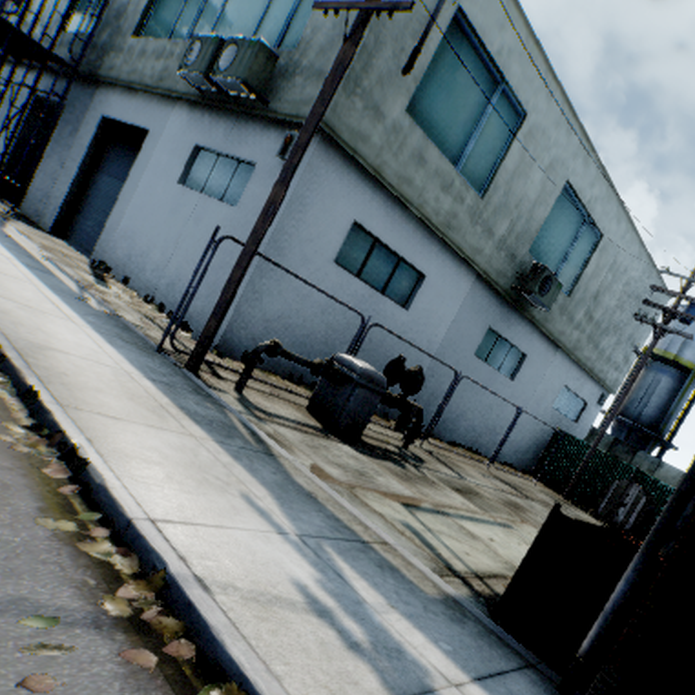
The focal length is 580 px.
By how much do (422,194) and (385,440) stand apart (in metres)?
5.86

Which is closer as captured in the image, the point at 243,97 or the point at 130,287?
the point at 243,97

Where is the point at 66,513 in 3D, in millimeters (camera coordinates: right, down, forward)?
(-1829, 1118, 3969)

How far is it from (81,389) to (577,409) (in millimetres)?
22325

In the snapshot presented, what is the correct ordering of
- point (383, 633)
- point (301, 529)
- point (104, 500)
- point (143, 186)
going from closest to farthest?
point (383, 633), point (104, 500), point (301, 529), point (143, 186)

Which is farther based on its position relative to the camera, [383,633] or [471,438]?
[471,438]

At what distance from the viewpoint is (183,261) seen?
14.3 m

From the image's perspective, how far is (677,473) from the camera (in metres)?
25.1

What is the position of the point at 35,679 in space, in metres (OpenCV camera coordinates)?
(-1.31, 1.41, 2.45)

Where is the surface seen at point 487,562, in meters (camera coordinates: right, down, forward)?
(1.78, 2.72, 6.91)

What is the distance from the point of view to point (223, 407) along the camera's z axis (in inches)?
324

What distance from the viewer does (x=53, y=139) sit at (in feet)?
73.5

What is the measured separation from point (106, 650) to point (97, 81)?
71.2ft

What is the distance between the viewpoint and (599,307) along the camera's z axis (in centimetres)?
2156

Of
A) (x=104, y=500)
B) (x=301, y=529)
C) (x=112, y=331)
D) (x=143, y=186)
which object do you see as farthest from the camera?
(x=143, y=186)

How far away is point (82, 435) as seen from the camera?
4.89 metres

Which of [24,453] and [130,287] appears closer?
[24,453]

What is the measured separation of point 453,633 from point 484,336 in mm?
14584

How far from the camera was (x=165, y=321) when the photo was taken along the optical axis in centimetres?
1363

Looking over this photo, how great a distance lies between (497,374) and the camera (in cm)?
1916

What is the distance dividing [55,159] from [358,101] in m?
13.6

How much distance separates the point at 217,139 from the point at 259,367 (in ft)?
18.4

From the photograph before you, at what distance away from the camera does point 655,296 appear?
79.9ft
